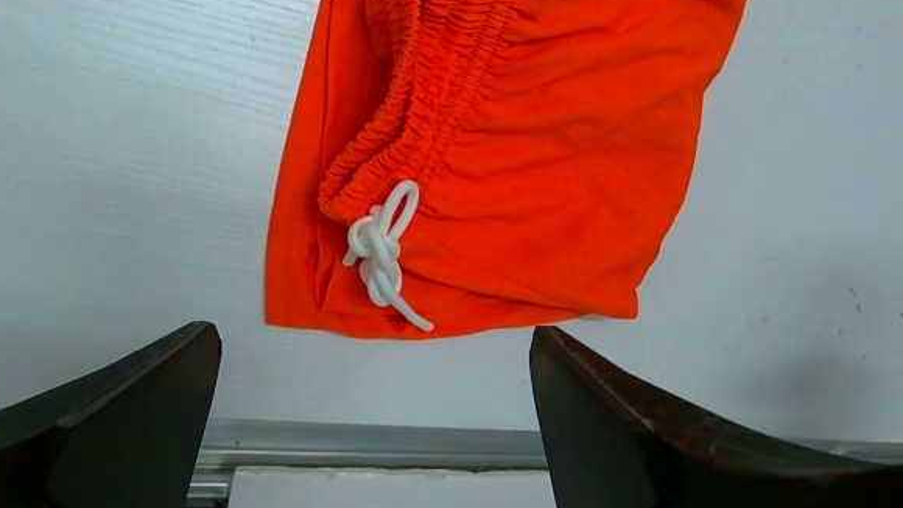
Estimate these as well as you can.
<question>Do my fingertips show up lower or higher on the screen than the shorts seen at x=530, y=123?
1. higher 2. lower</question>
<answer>2</answer>
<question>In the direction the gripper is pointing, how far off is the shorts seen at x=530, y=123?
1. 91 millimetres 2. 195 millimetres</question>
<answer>2</answer>
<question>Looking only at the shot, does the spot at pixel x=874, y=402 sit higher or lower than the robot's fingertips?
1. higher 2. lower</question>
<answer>2</answer>
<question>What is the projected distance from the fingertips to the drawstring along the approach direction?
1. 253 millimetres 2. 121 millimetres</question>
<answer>2</answer>
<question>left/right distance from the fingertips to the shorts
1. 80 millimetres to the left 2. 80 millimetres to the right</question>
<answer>2</answer>
